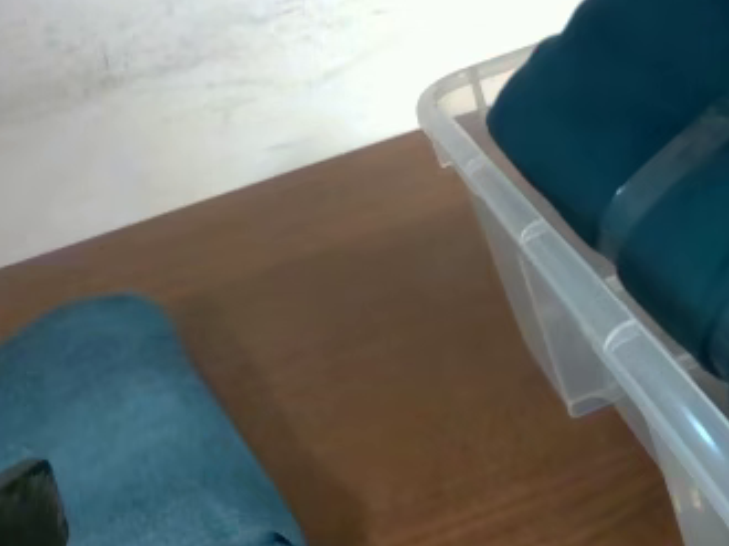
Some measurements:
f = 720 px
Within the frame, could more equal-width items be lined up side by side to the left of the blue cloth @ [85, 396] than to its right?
no
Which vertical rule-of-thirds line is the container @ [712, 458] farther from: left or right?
left
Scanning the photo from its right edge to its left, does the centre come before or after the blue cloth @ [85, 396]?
before
